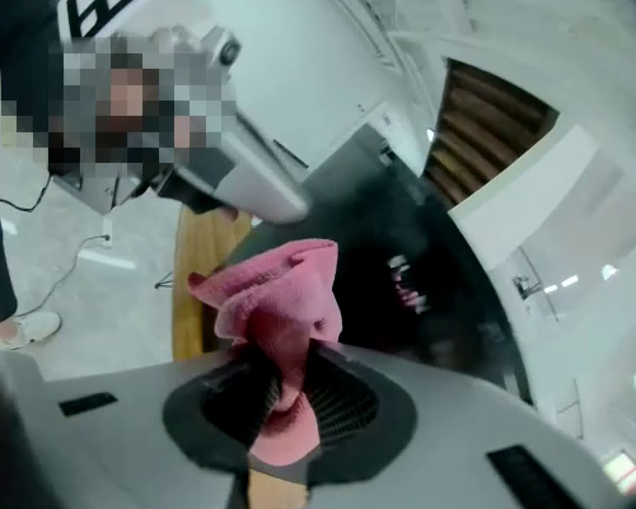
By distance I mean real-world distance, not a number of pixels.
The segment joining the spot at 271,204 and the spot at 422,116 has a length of 434.8 centimeters.
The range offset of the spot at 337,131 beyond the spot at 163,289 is 222.2 centimeters.
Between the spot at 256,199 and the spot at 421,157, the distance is 522.3 centimeters.
